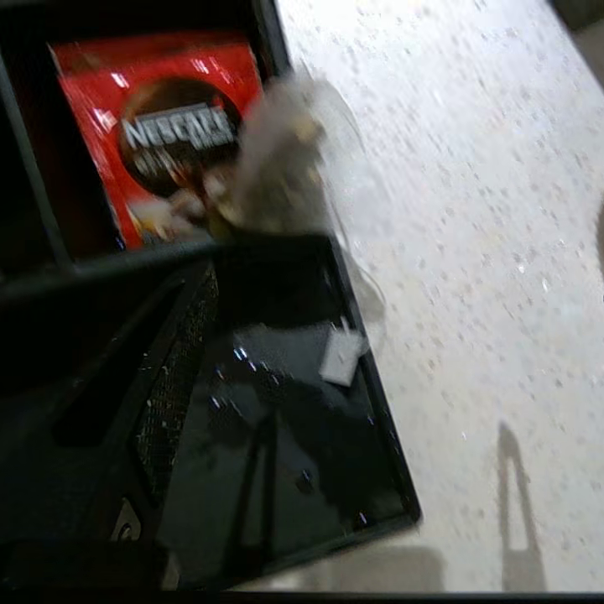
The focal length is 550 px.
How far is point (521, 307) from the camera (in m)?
0.25
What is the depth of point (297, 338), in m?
0.23
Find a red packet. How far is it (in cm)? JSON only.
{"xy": [167, 127], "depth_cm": 19.2}
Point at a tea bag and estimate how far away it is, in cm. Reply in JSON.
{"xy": [274, 180], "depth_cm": 15.8}
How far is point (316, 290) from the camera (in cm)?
23.6
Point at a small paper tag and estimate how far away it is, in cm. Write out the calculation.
Pixel: (341, 356)
Opposite edges: (336, 384), (351, 330)
Span in the image = √((351 - 336)² + (384 - 330)²) = 56 px
True span ≈ 2.3 cm
Distance from the camera = focal length × true span / span in the image = 550 × 2.3 / 56 = 22.6 cm
